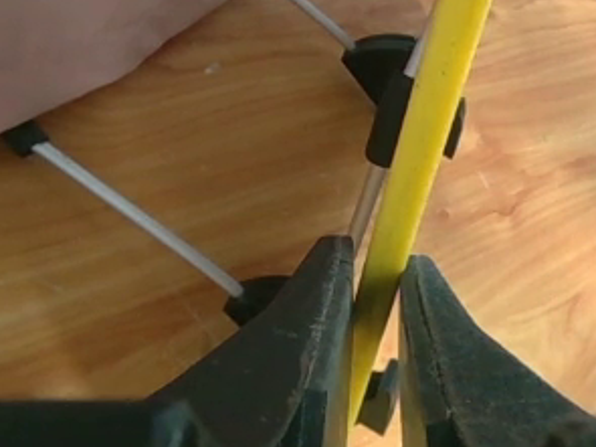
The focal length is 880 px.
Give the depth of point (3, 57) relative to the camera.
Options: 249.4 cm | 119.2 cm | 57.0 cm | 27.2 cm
27.2 cm
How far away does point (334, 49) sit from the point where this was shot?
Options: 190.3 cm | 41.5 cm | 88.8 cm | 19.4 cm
41.5 cm
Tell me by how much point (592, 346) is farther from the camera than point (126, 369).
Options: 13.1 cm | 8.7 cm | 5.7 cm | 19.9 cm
19.9 cm
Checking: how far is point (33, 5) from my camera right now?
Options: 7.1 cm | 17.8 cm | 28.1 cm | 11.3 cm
28.1 cm
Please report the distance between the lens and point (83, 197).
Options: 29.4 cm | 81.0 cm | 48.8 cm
29.4 cm
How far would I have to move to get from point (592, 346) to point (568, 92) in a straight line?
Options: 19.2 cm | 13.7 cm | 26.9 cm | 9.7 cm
19.2 cm
